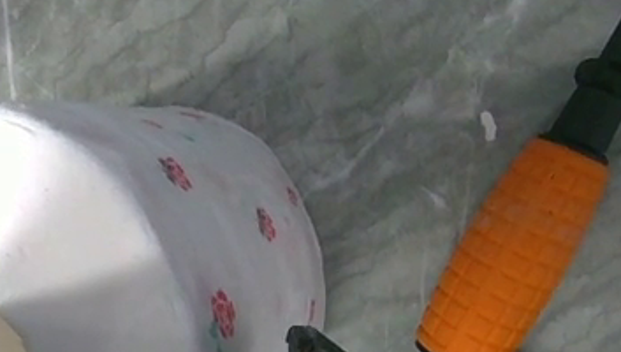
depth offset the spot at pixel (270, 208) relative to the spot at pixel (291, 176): -4.2 cm
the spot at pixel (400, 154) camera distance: 23.2 cm
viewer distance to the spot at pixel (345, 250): 23.7 cm
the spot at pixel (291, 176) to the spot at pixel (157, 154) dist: 8.7 cm
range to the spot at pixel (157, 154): 15.5 cm
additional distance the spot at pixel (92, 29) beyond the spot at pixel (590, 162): 4.6 cm
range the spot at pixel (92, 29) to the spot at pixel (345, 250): 11.0 cm
